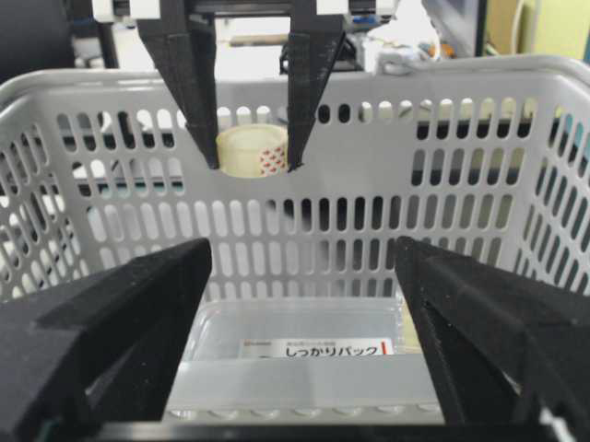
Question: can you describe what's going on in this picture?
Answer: a grey plastic container with slotted sides fills most of the view, and a clear package with a japanese label sits inside it. black gripper parts reach in from the top and the lower corners, with a small cream-coloured round item near the upper fingers. the background behind is cluttered and blurry.

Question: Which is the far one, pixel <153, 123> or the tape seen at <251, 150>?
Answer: Pixel <153, 123> is further.

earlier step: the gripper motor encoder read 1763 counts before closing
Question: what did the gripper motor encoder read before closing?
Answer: 1763 counts

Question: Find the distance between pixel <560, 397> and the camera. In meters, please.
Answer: Its depth is about 0.081 m.

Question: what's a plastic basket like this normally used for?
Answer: holding or carrying things

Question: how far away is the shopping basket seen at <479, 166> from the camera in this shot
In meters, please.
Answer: 0.375 m or so.

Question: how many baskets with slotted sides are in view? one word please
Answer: one

